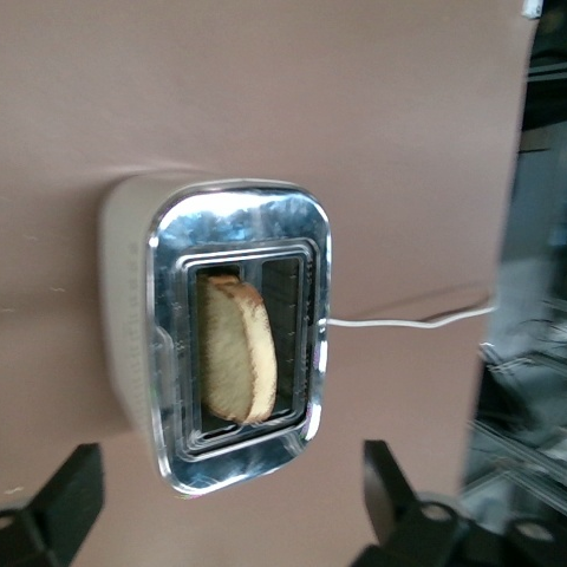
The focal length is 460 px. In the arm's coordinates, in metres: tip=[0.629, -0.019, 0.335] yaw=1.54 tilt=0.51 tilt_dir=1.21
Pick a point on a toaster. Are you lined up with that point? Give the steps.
Toaster: at (131, 343)
Where the gripper would land: (90, 265)
Error right in the image ≈ 0.008 m
Error up in the image ≈ -0.037 m
Image right, in the arm's axes = (cos(yaw), sin(yaw)) = (cos(1.54), sin(1.54)) = (0.031, 1.000)
Image up, in the arm's axes = (-sin(yaw), cos(yaw)) = (-1.000, 0.031)
Move = error right * image right + error up * image up = 0.008 * (0.031, 1.000) + (-0.037) * (-1.000, 0.031) = (0.037, 0.007) m
Goal = tip + move = (0.629, -0.019) + (0.037, 0.007) = (0.666, -0.012) m
Distance to move = sqrt(0.037^2 + 0.007^2) = 0.038 m
Lined up (within 0.02 m)? 0.038 >= 0.02, so no
